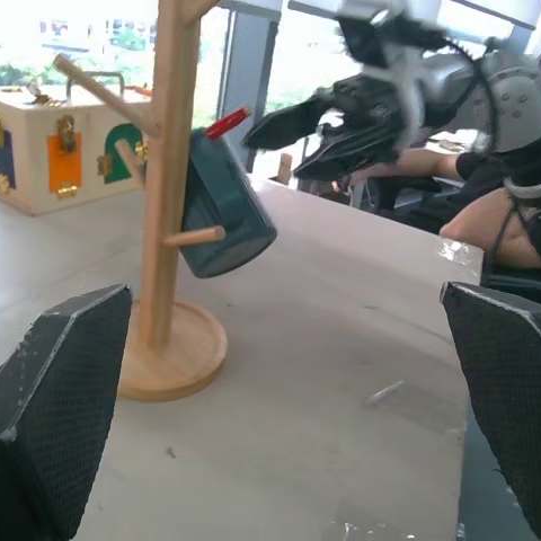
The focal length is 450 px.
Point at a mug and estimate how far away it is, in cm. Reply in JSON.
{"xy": [227, 207], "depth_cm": 29.5}
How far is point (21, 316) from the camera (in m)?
0.368
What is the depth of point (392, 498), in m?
0.275
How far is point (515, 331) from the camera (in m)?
0.075
